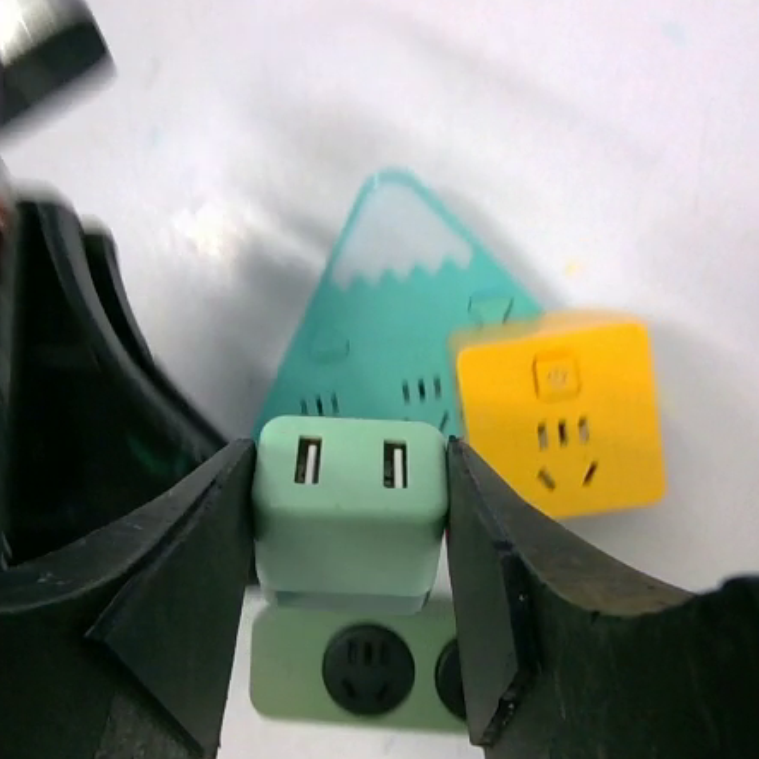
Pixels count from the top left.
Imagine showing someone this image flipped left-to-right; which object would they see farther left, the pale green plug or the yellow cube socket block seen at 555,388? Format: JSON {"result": "the yellow cube socket block"}
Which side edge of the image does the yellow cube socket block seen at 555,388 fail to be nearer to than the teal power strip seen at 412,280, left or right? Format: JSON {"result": "left"}
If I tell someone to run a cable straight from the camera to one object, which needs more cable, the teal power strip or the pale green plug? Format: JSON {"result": "the teal power strip"}
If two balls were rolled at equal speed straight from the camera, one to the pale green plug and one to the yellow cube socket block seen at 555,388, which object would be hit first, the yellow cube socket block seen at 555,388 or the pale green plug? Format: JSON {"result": "the pale green plug"}
